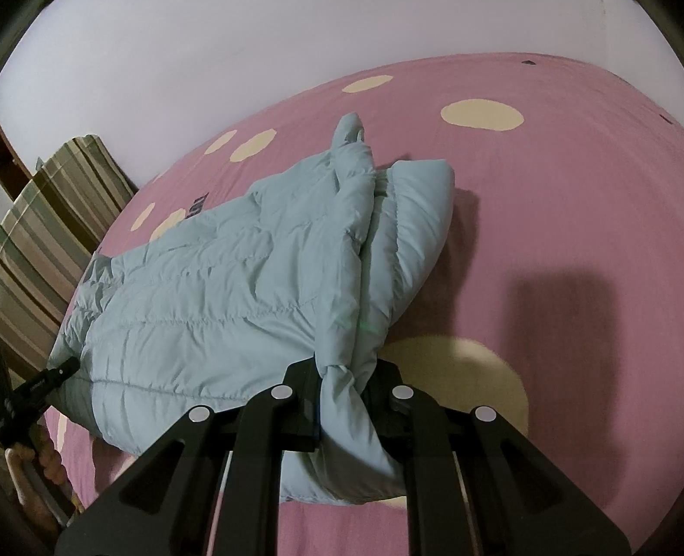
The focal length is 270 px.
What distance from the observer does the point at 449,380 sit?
12.3 cm

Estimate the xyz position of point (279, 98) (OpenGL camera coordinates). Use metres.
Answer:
(-0.166, 0.471, -0.585)

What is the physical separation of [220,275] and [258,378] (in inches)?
3.91

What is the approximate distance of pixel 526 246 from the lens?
14.6cm

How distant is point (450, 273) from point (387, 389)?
0.327 feet

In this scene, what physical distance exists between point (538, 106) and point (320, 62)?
1.639ft

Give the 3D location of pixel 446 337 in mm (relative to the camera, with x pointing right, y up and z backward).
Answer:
(57, -32, -137)

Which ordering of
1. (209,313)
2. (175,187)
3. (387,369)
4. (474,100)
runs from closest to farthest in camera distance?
(387,369) → (209,313) → (474,100) → (175,187)

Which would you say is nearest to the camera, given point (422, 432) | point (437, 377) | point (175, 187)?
point (422, 432)

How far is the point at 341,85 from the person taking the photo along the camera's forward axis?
18.87 inches

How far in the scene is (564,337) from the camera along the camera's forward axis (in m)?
0.107

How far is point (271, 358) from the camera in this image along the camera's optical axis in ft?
0.472

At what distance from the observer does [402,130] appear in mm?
276

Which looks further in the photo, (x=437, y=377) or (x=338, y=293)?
(x=437, y=377)

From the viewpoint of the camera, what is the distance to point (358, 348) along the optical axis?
0.096 metres

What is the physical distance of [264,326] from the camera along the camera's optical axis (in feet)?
0.524

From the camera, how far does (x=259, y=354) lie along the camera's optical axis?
14.8cm

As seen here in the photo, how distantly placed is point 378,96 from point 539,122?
0.858 ft

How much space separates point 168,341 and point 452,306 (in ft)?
0.709

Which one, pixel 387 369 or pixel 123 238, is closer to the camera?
pixel 387 369

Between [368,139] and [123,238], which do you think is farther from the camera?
[123,238]

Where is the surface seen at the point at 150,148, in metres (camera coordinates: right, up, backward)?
(-0.708, 0.476, -0.727)

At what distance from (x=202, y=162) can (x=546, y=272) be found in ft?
2.234
